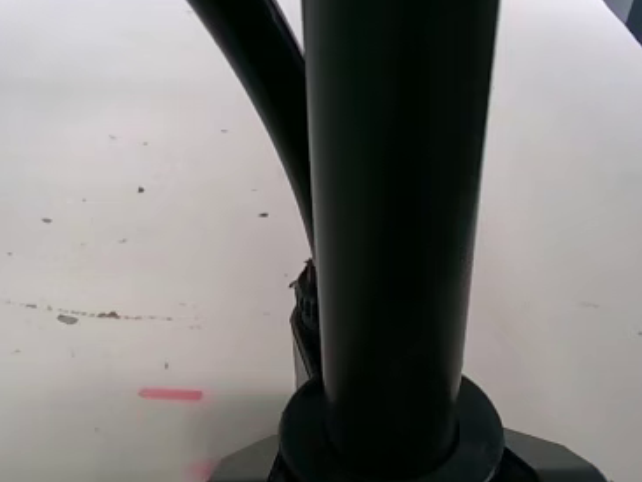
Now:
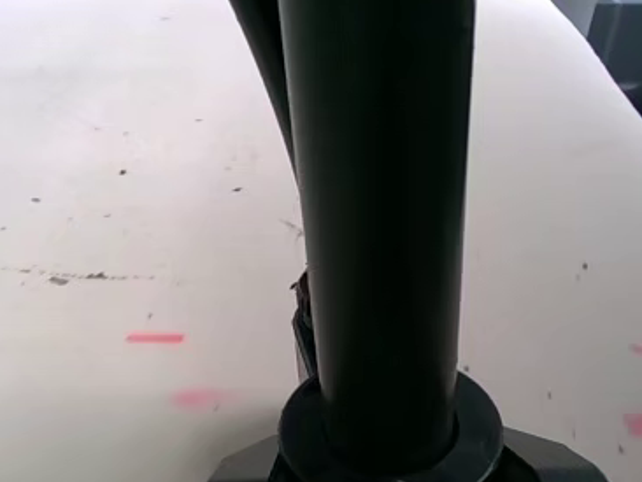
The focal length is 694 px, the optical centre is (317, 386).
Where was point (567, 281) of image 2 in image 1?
[624, 334]
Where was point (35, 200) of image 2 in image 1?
[47, 221]
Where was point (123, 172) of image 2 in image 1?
[142, 190]
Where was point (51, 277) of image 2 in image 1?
[59, 315]
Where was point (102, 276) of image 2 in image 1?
[115, 315]
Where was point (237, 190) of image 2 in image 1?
[263, 215]
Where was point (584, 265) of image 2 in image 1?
out of view
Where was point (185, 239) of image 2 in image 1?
[205, 272]
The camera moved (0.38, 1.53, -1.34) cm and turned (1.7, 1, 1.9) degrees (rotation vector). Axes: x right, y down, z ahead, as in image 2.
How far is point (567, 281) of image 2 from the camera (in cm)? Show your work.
Same point in image 1: (624, 334)
Lens distortion: small
Without the rotation = (624, 334) rotated by (-1.7, -1, -1.9) degrees = (608, 345)
Parallax in y = 345 - 281 = 64 px
Pixels from centre = 345 - 386 = -41 px
Depth = (focal length × move down - pixels from centre × move ahead) / parallax = (694 × 1.53 - (-41) × (-1.34)) / 64 = (1061.82 - 54.94) / 64 = 1006.88 / 64 = 15.7 cm
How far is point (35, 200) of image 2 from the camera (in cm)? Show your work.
Same point in image 1: (47, 221)
Lens distortion: small
Without the rotation = (47, 221) rotated by (-1.7, -1, -1.9) degrees = (30, 251)
Parallax in y = 251 - 200 = 51 px
Pixels from centre = 251 - 386 = -135 px
Depth = (focal length × move down - pixels from centre × move ahead) / parallax = (694 × 1.53 - (-135) × (-1.34)) / 51 = (1061.82 - 180.9) / 51 = 880.92 / 51 = 17.3 cm
